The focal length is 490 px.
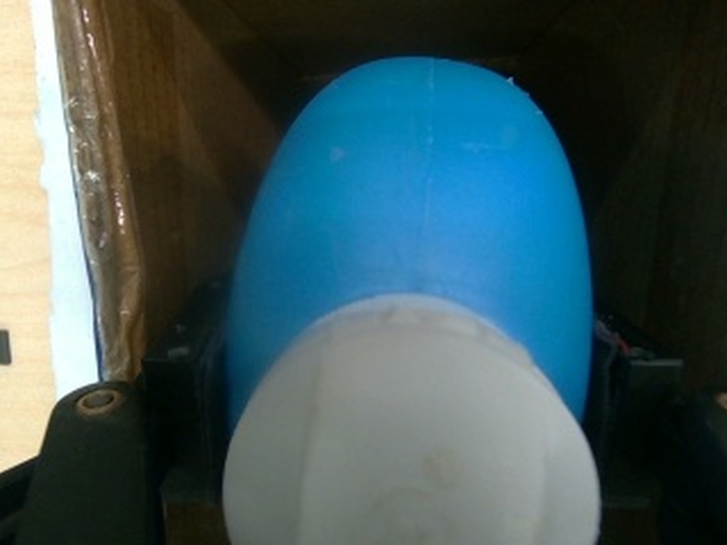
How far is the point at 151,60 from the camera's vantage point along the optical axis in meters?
0.070

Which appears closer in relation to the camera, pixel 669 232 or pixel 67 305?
pixel 669 232

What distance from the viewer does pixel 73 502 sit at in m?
0.050

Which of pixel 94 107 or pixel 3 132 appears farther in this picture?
pixel 3 132

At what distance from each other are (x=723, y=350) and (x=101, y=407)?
0.270 feet

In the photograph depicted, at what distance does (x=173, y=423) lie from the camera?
0.070 meters

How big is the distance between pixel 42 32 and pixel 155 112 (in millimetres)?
215

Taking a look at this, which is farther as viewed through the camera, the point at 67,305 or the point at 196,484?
the point at 67,305

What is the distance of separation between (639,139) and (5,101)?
0.287 metres

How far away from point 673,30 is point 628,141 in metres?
0.021

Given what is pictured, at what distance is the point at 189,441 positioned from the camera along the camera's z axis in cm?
7.0

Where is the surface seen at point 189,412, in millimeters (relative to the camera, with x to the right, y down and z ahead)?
(-25, 20, 69)

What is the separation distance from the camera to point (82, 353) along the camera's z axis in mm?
249

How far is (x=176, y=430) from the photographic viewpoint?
0.070 metres

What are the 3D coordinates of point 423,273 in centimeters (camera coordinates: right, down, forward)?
(0.8, 0.0, 6.7)

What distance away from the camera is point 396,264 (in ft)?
0.219

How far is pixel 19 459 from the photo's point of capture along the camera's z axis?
10.97 inches

